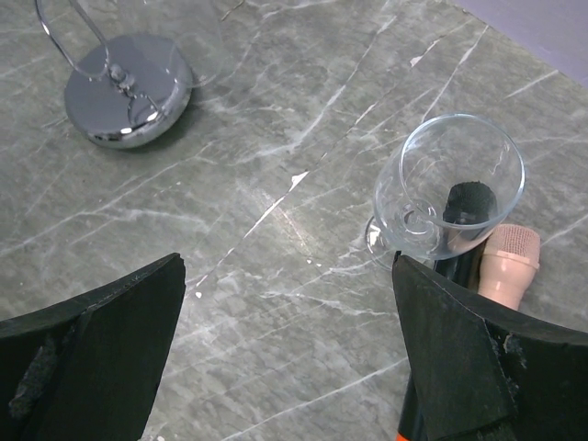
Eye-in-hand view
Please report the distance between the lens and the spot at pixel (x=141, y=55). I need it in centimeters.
42.4 cm

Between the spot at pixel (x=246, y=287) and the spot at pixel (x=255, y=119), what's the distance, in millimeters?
191 mm

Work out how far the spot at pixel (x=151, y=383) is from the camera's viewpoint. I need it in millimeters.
116 mm

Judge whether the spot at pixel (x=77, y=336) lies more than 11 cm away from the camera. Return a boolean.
false

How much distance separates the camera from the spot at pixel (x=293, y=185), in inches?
15.6 in

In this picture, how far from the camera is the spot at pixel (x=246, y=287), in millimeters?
377 mm

